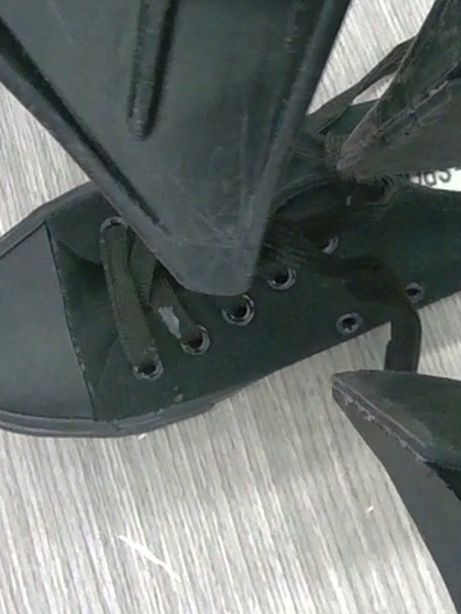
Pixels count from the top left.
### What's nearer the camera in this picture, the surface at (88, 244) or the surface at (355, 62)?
Pretty sure it's the surface at (88, 244).

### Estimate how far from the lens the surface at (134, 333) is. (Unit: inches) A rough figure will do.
I'd say 8 inches.

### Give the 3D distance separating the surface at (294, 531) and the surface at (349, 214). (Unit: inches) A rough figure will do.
I get 5 inches.

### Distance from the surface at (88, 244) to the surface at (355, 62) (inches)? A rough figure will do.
5 inches or so.

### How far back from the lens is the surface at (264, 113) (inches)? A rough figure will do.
Around 4 inches.

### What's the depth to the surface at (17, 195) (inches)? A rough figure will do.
Depth: 10 inches.

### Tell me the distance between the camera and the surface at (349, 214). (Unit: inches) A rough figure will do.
It's roughly 7 inches from the lens.

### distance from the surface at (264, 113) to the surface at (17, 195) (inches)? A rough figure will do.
The distance is about 7 inches.

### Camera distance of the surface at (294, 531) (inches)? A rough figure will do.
Approximately 9 inches.

